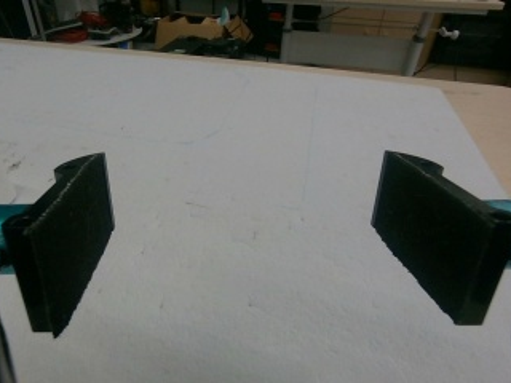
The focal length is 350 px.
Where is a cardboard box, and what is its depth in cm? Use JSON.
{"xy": [181, 24], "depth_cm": 241.8}
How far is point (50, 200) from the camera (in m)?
0.078
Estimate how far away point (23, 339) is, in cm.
13.6
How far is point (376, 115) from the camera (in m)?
0.305
